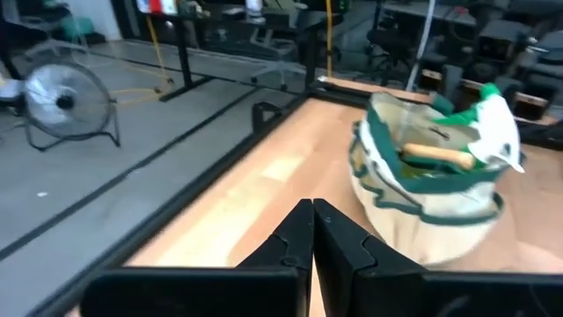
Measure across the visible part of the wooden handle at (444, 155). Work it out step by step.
Actual size ≈ 8.1 cm
Endpoints: (403, 146), (474, 162)
Apparent size = √((474 - 403)² + (162 - 146)²) = 73 px
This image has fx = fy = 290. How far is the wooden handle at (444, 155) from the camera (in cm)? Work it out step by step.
Distance from the camera = focal length · actual size / apparent size = 290 · 8.1 / 73 = 32.2 cm
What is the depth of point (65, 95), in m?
1.91
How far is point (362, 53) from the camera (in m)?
3.57
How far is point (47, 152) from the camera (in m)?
2.01
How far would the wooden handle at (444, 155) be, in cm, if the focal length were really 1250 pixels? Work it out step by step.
Distance from the camera = focal length · actual size / apparent size = 1250 · 8.1 / 73 = 138.7 cm
